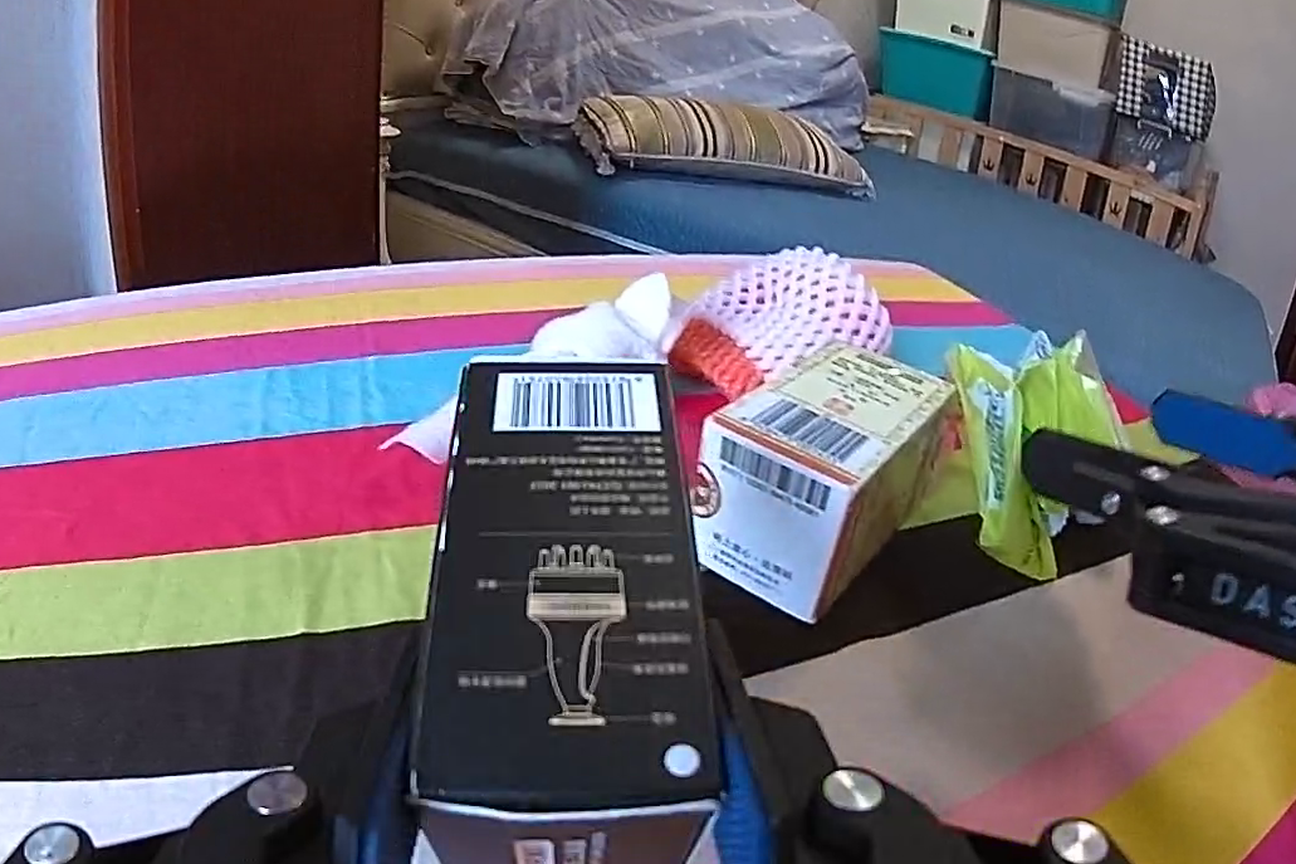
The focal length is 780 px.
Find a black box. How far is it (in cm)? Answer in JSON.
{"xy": [566, 761], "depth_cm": 8.4}
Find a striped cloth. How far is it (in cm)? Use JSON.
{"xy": [69, 562], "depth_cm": 21.6}
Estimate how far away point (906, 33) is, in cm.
285.4
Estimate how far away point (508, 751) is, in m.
0.09
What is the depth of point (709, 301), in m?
0.35
